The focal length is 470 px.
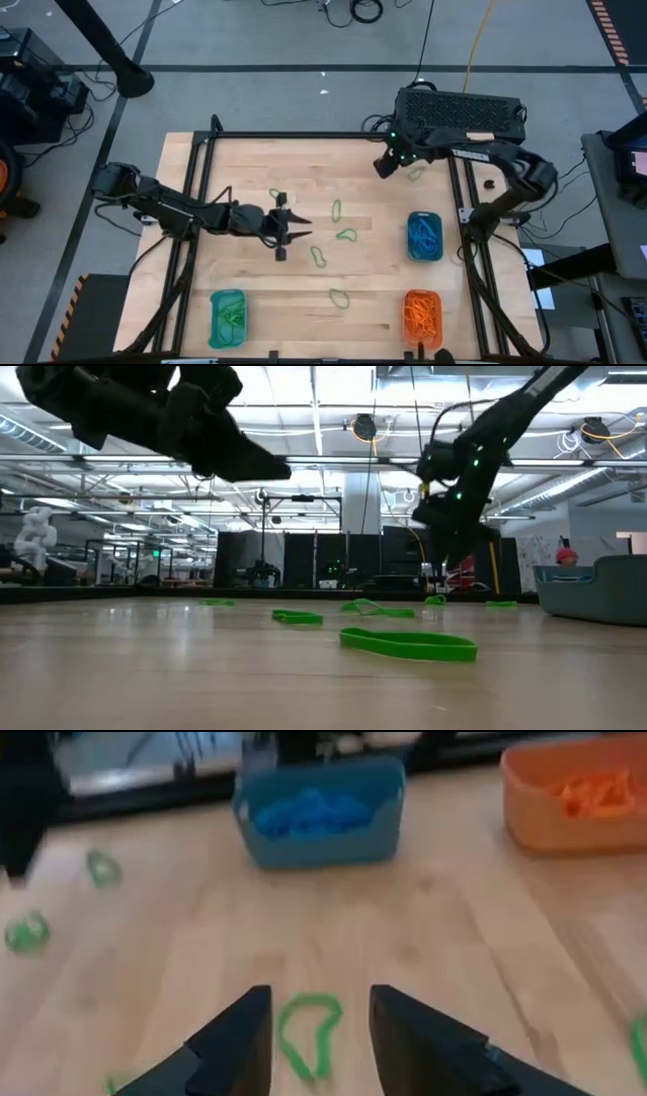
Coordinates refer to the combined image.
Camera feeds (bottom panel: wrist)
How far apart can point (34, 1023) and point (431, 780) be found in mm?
470

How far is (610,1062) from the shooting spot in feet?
0.826

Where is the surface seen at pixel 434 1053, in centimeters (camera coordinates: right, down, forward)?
(1.7, 2.2, 7.4)

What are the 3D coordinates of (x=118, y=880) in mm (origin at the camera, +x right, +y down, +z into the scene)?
(-212, -35, 463)

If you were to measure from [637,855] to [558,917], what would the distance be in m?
0.106

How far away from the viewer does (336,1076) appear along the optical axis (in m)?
0.261

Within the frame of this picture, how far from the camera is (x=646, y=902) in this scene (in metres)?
0.348

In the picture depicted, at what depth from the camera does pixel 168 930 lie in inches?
15.21

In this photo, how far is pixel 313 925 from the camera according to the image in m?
0.369

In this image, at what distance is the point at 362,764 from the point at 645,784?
24.4 cm

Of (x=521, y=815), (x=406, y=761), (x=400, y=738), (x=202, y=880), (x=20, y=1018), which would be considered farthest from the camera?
(x=400, y=738)

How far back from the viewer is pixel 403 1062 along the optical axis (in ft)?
0.286

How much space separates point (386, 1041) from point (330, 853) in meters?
0.334

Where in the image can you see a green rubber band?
[309,1033]

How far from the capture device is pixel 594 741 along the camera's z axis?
1.416 feet

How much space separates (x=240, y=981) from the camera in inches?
12.97

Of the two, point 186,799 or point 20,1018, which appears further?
point 186,799

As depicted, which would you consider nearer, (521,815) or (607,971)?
(607,971)
